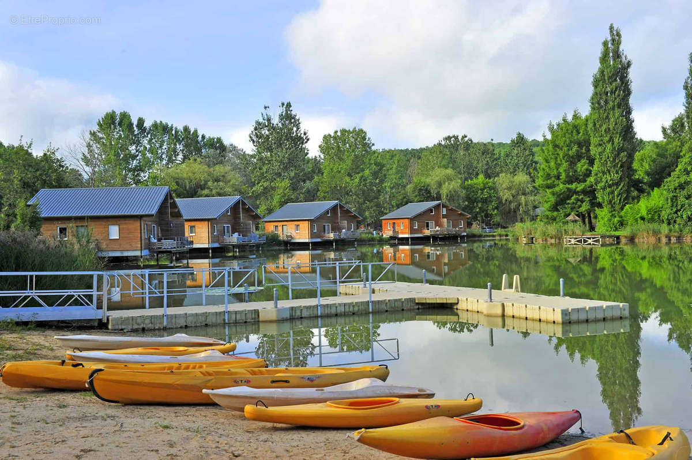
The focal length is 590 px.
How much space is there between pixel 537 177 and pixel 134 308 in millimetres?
59702

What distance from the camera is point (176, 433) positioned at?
19.9ft

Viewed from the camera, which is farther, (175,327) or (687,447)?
(175,327)

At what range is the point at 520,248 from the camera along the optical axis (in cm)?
4825

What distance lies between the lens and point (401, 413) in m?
6.52

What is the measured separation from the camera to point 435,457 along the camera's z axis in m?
5.82

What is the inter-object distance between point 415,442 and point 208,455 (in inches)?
77.4

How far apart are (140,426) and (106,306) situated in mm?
8904

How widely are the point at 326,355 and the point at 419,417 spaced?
229 inches

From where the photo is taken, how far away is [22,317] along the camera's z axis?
13102 millimetres

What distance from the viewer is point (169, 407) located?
7.45 meters

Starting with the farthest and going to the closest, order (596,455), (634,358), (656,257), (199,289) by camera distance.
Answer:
(656,257) → (199,289) → (634,358) → (596,455)

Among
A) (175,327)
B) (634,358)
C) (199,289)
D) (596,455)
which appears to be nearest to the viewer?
(596,455)

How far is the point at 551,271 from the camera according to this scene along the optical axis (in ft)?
93.8

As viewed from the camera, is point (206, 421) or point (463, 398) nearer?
point (206, 421)

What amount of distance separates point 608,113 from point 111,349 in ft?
181

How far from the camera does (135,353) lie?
31.2 ft

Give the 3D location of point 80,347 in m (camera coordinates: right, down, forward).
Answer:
(-4.76, 2.10, 10.55)

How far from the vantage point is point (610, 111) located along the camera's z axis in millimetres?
55406

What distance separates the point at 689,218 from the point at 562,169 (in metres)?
13.9

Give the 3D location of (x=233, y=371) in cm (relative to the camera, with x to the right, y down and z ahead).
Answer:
(-155, 194, 808)

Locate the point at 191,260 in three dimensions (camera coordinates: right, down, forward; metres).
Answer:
(-11.31, 2.25, 43.03)

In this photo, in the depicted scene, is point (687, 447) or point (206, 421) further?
point (206, 421)
